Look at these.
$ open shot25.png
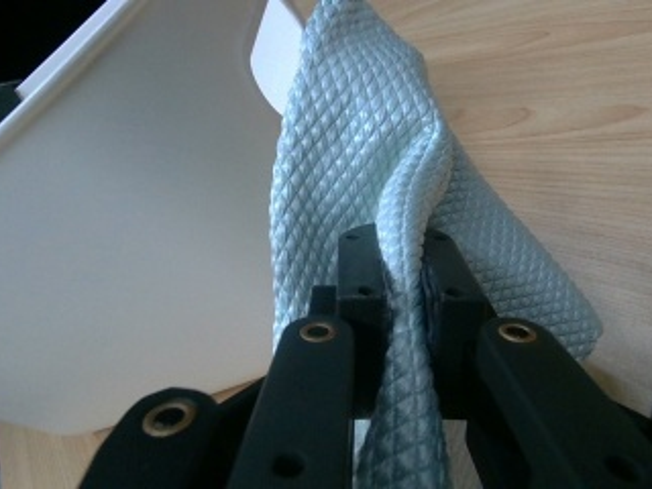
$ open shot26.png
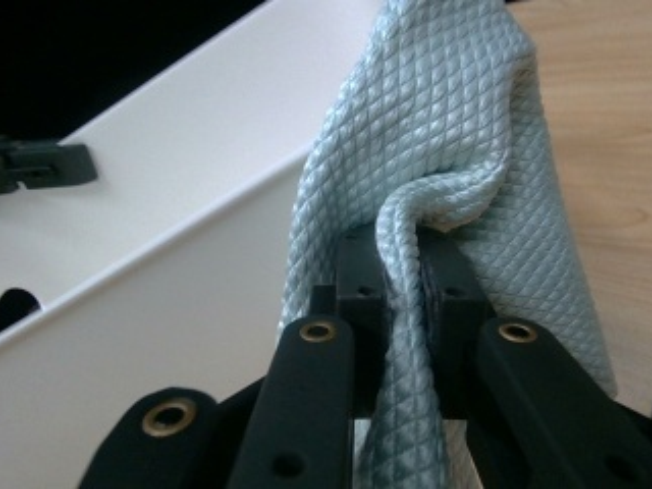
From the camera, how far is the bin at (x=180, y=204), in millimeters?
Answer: 291 millimeters.
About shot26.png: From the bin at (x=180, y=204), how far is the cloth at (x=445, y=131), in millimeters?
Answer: 231 millimeters.
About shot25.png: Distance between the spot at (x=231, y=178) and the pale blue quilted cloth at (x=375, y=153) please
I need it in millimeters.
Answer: 70 millimeters.
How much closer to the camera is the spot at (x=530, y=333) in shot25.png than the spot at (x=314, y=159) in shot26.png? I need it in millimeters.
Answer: 26 millimeters.
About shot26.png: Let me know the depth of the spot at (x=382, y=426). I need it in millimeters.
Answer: 73 millimeters.
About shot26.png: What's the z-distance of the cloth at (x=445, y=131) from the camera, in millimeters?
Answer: 94 millimeters.
